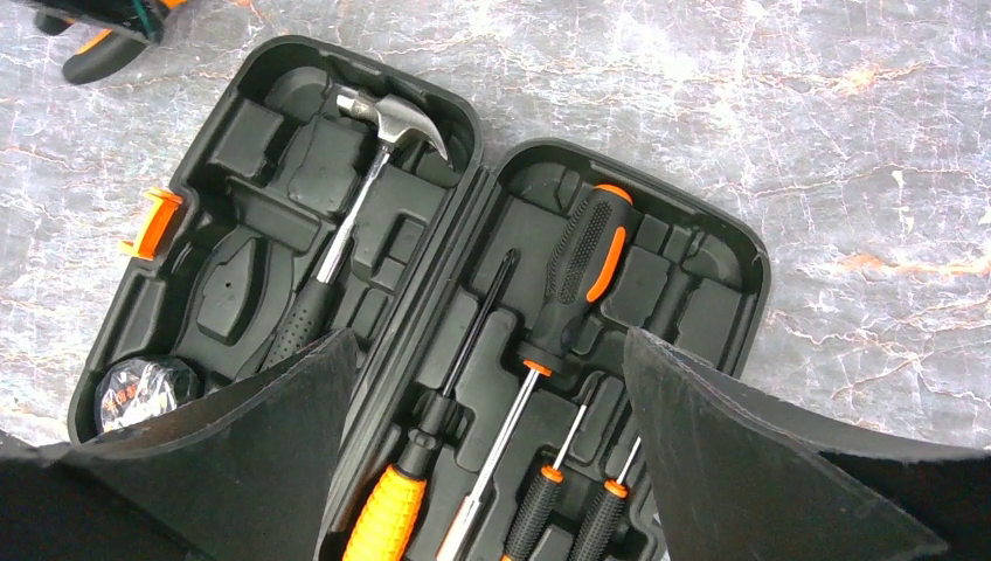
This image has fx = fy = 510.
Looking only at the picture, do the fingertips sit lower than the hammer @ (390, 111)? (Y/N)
Y.
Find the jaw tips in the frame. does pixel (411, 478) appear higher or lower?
In the frame, pixel (411, 478) appears lower than the jaw tips.
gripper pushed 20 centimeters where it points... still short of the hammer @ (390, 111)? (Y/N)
N
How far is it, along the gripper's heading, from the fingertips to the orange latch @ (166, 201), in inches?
4.4 inches forward.
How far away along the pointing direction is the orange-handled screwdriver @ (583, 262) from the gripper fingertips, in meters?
Around 0.076 meters to go.
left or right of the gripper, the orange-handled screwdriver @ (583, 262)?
Right.
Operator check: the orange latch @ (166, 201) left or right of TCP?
The answer is left.
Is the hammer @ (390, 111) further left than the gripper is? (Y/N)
Y
